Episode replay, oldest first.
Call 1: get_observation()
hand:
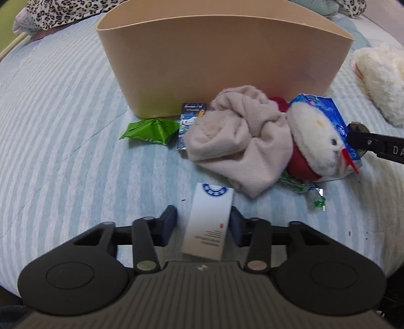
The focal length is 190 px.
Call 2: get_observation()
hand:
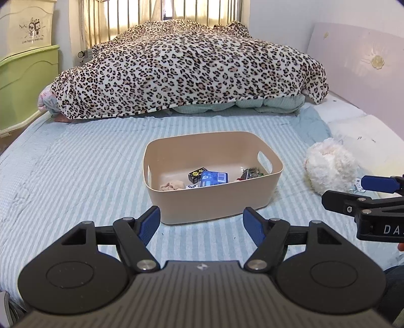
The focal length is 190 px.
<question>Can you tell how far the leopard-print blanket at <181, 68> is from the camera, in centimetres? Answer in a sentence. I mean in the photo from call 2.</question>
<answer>The image puts the leopard-print blanket at <181, 68> at a depth of 71.4 centimeters.</answer>
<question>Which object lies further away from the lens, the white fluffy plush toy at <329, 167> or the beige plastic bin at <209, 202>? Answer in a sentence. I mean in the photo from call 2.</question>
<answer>Of the pair the white fluffy plush toy at <329, 167> and the beige plastic bin at <209, 202>, the one farther out is the white fluffy plush toy.</answer>
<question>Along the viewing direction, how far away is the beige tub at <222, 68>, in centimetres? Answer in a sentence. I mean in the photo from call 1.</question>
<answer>The beige tub at <222, 68> appears at a camera distance of 15.3 centimeters.</answer>
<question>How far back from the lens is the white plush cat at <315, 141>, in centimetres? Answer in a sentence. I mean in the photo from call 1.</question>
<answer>The range from the camera to the white plush cat at <315, 141> is 11.6 centimeters.</answer>
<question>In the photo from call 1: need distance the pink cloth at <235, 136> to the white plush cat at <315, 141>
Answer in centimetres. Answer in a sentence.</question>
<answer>The distance of the pink cloth at <235, 136> from the white plush cat at <315, 141> is about 5.9 centimeters.</answer>
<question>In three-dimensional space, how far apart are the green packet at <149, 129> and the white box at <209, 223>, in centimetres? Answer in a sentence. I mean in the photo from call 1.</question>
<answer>From the green packet at <149, 129> to the white box at <209, 223> it is 10.2 centimeters.</answer>
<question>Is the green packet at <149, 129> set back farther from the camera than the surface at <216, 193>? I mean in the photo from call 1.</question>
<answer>yes</answer>
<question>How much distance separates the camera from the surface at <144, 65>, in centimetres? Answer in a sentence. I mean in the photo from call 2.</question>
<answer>The image puts the surface at <144, 65> at a depth of 71.7 centimeters.</answer>
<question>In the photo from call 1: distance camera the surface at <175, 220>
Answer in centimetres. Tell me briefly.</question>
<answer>The camera depth at the surface at <175, 220> is 14.3 centimeters.</answer>
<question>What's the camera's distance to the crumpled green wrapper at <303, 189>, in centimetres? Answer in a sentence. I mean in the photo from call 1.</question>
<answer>The range from the camera to the crumpled green wrapper at <303, 189> is 14.9 centimeters.</answer>
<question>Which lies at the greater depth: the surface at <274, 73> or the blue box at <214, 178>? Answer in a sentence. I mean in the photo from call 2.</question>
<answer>Between the surface at <274, 73> and the blue box at <214, 178>, the greater distance from the camera belongs to the surface at <274, 73>.</answer>
